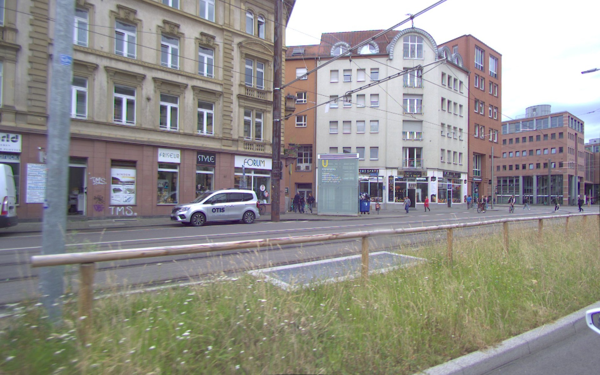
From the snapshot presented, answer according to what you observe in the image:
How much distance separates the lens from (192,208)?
14.5 m

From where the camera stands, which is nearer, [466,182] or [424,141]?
[424,141]

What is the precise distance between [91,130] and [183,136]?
4685 mm

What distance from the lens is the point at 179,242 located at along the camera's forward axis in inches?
345

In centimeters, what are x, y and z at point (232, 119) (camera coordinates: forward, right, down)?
(2078, -471, -458)

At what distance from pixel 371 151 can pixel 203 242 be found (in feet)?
98.2

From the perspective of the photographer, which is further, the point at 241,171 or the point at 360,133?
the point at 360,133

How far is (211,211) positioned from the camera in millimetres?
15090

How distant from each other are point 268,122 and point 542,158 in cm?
7620

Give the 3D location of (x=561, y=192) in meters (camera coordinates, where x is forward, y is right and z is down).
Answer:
(68.62, 57.79, 0.52)

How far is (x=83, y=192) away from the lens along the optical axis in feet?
53.5

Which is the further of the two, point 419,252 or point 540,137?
point 540,137

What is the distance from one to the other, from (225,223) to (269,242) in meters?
6.69

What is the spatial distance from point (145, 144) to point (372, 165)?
2473cm

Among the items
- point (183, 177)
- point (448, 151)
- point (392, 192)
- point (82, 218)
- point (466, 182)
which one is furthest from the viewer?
point (466, 182)

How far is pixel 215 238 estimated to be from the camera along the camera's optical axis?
31.8 ft

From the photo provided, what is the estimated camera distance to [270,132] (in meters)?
22.5

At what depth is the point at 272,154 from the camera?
18292mm

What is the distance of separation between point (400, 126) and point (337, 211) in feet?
57.2

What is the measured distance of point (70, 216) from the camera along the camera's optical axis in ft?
50.3

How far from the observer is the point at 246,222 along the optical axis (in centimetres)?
1592

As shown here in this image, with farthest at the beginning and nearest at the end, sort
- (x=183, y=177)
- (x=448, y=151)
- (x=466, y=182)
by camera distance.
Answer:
(x=466, y=182)
(x=448, y=151)
(x=183, y=177)

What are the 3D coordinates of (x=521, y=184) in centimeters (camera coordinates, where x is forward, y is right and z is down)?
(7602, 5407, -133)
